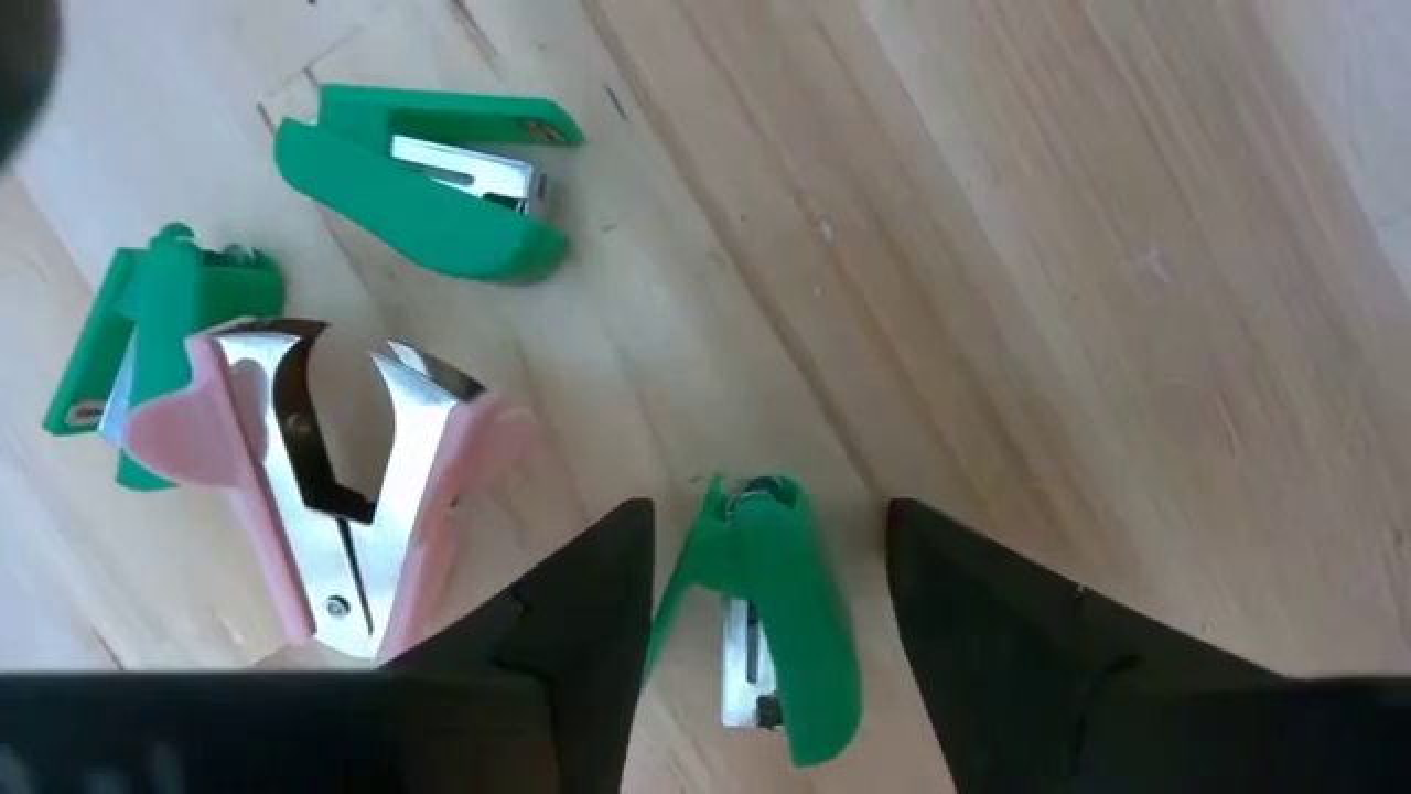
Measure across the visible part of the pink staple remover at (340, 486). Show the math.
Real size ~ 4.3 cm
Opposite edges: (174, 393), (453, 549)
Size in pixels = sqrt((453 - 174)**2 + (549 - 393)**2) = 320 px
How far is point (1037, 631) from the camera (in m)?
0.067
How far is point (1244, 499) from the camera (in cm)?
10.3
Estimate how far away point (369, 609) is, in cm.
11.2
